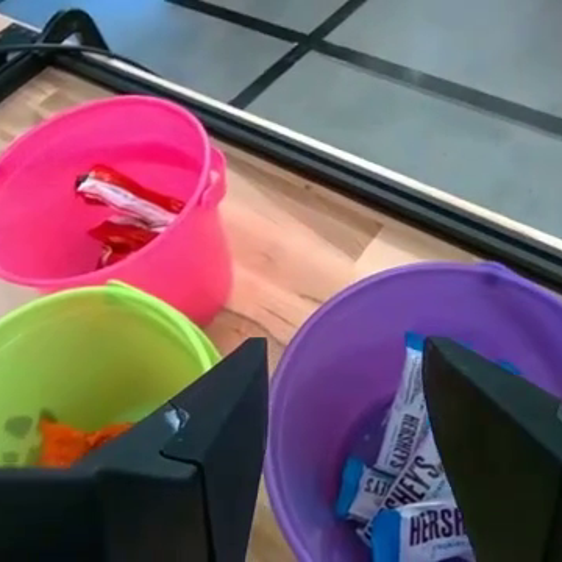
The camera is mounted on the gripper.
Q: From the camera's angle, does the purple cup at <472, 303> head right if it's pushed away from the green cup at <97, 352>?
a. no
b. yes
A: b
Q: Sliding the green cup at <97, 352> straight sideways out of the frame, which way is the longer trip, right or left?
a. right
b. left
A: a
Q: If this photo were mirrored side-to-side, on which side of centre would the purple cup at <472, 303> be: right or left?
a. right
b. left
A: b
